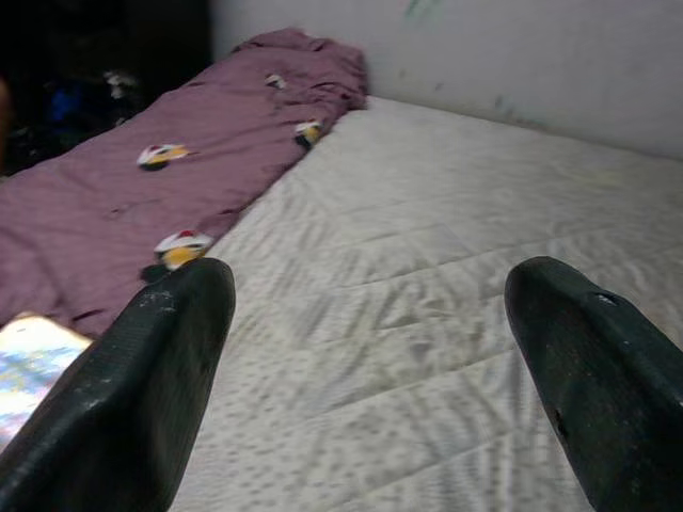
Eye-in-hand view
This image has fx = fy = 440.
**Question:** Depth to the point at (x=441, y=475), please.
**Answer:** Approx. 17 inches

**Question:** is the point at (x=443, y=269) more distant from the lens than the point at (x=268, y=161)
**Answer:** No

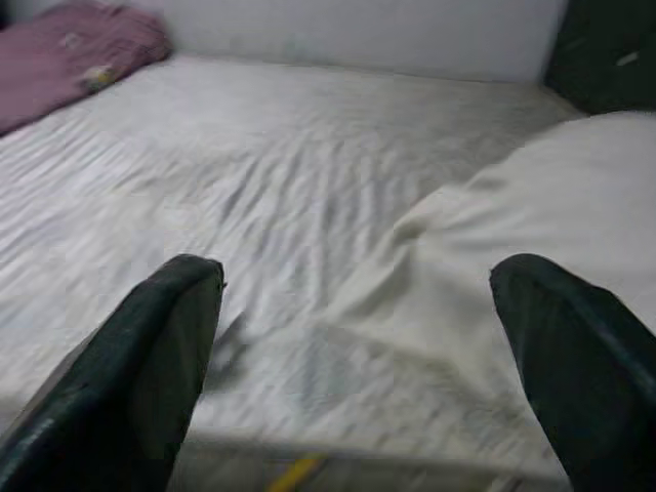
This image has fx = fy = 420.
**Question:** Depth to the point at (x=467, y=429), please.
**Answer:** Approx. 13 inches

**Question:** is the point at (x=465, y=164) more distant from the lens than the point at (x=610, y=67)
**Answer:** No

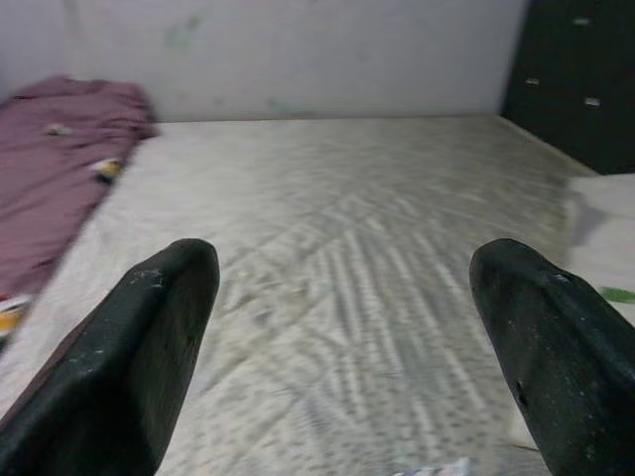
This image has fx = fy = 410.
**Question:** Depth to the point at (x=180, y=361), please.
**Answer:** Approx. 3 inches

**Question:** is the point at (x=223, y=231) more distant from the lens than the point at (x=559, y=386)
**Answer:** Yes

